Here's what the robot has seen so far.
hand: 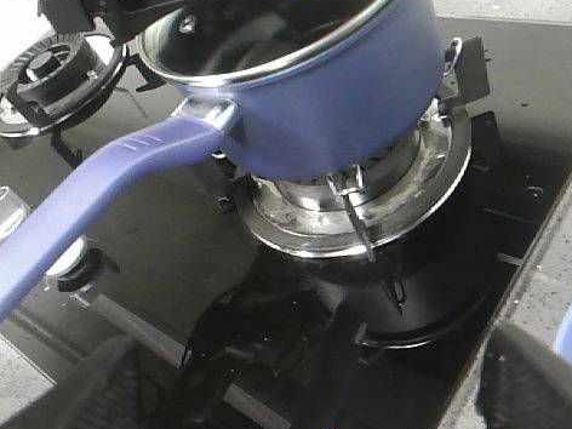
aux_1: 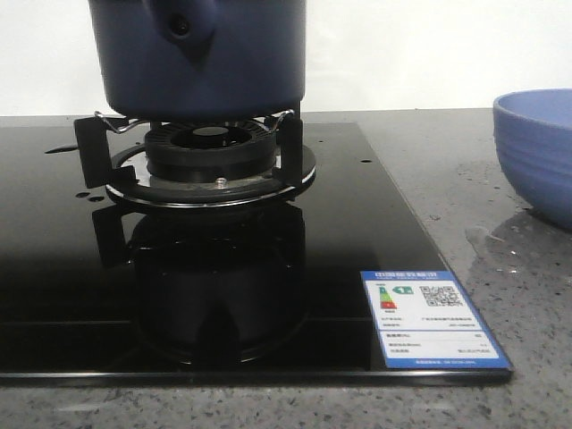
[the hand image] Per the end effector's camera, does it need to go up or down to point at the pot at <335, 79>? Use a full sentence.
In the camera picture, the jaws need to travel toward the pot at <335, 79> by going up.
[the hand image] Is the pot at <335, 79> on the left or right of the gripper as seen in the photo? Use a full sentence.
For alignment with the pot at <335, 79>, the direction of travel is right.
